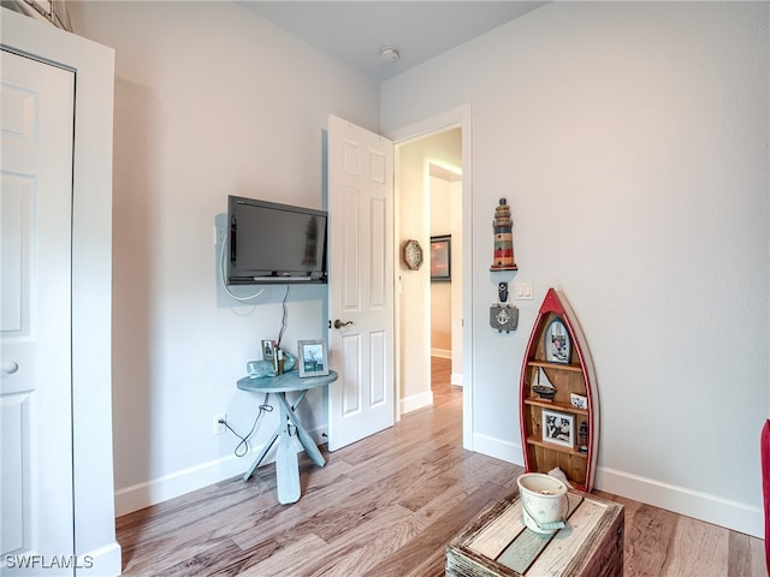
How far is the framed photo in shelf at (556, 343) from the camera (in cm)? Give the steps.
Endpoints: (558, 316), (558, 363)
Physical size: about 27.9 cm
Size in the image = 363 - 316 = 47 px
Focal length: about 380 px
Depth = focal length * physical size / size in the image = 380 * 27.9 / 47 = 225.6 cm
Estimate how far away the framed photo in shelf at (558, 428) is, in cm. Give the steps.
Endpoints: (558, 411), (558, 445)
Physical size: about 19.8 cm
Size in the image = 445 - 411 = 34 px
Depth = focal length * physical size / size in the image = 380 * 19.8 / 34 = 221.3 cm
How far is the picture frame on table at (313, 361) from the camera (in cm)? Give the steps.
Endpoints: (313, 339), (313, 377)
Physical size: about 23.6 cm
Size in the image = 377 - 339 = 38 px
Depth = focal length * physical size / size in the image = 380 * 23.6 / 38 = 236.0 cm
